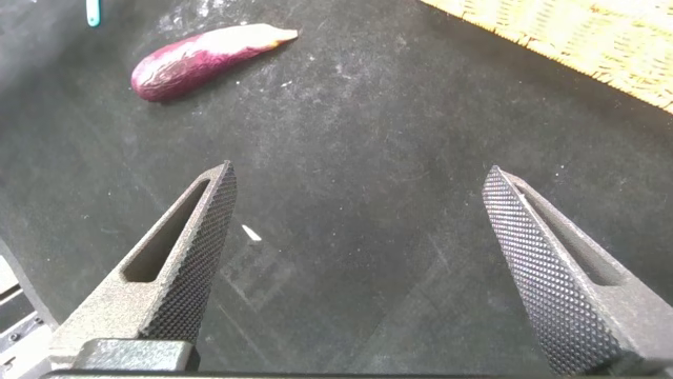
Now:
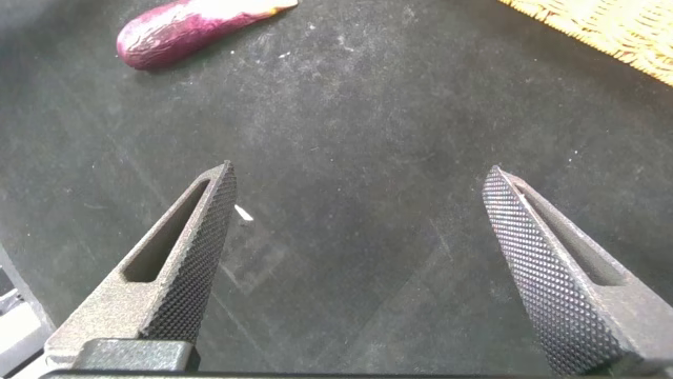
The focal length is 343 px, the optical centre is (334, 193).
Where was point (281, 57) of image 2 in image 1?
[283, 86]
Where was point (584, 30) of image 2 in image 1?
[563, 53]
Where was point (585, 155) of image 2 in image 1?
[570, 169]
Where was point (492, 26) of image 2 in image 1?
[479, 52]
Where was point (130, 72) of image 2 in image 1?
[144, 104]
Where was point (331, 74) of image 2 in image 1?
[331, 100]
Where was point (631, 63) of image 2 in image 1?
[609, 83]
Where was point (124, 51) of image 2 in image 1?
[138, 86]
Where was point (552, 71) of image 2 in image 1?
[536, 91]
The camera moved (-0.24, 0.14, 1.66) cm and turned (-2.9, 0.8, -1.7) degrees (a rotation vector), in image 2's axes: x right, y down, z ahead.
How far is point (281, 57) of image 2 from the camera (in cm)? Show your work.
Match in image 1: (283, 86)
Lens distortion: small
With the camera's turn undone = (283, 86) rotated by (2.9, -0.8, 1.7) degrees = (281, 65)
Shift in y = 65 - 57 = 8 px, too small to triangulate
Estimated depth ~ 31.3 cm
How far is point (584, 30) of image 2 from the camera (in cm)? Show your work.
Match in image 1: (563, 53)
Lens distortion: small
With the camera's turn undone = (563, 53) rotated by (2.9, -0.8, 1.7) degrees = (565, 41)
Shift in x = 565 - 584 = -19 px
Pixels from centre = 565 - 334 = 231 px
Depth = (focal length * move right - pixels from centre * move ahead) / shift = (343 * (-0.24) - 231 * 1.66) / (-19) = (-82.32 - 383.46) / (-19) = -465.78 / (-19) = 24.5 cm
